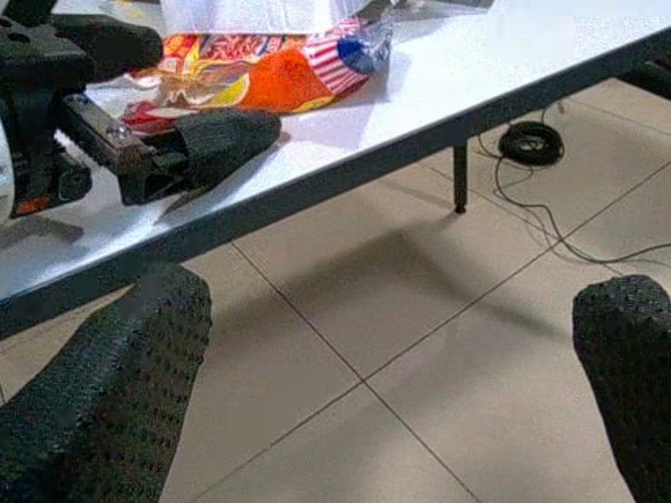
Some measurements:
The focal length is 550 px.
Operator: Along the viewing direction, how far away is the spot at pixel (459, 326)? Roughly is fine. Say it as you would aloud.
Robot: One hundred one centimetres.
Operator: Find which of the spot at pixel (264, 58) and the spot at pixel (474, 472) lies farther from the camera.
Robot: The spot at pixel (474, 472).
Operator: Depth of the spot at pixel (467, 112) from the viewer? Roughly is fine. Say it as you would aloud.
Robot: Twenty-four centimetres.
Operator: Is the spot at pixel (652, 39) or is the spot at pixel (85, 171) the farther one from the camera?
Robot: The spot at pixel (652, 39).
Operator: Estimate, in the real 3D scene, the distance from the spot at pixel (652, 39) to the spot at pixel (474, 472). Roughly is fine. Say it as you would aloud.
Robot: Seventy centimetres.
